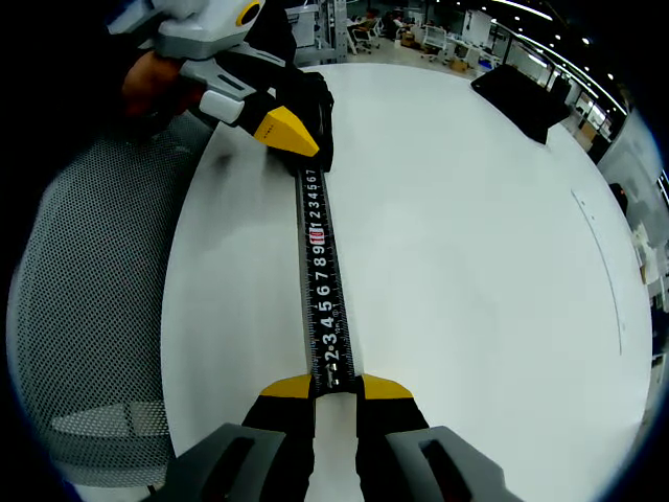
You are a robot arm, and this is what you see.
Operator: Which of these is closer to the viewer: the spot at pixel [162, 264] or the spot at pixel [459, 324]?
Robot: The spot at pixel [459, 324].
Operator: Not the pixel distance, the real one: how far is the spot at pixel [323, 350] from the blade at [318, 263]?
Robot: Approx. 0.053m.
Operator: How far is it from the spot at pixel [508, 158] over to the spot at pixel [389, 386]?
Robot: Approx. 0.315m.
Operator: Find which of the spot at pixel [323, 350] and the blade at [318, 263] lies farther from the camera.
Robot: The blade at [318, 263].
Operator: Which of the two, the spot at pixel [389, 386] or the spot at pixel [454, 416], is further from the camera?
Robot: The spot at pixel [454, 416].
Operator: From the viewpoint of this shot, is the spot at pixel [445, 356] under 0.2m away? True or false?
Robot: True.
